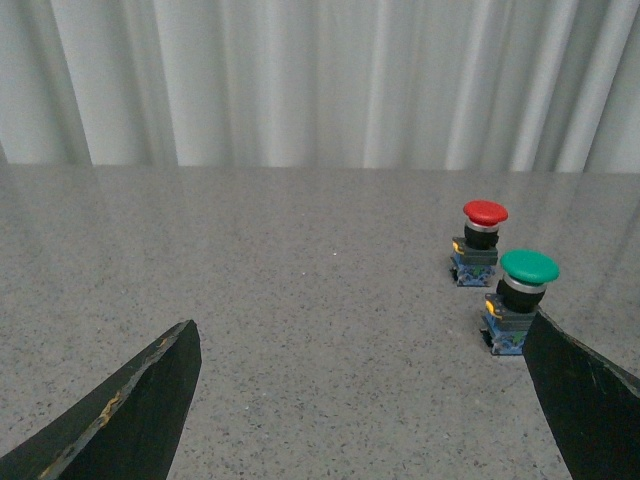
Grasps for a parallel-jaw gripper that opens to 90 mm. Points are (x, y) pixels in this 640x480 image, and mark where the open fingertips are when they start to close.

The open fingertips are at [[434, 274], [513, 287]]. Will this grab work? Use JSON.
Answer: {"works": false, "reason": "finger_hits_object"}

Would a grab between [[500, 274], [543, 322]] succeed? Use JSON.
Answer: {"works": true}

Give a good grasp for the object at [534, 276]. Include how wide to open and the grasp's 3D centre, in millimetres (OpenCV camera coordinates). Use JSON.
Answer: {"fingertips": [[478, 284], [564, 310]], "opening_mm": 59, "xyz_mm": [145, 37, 289]}

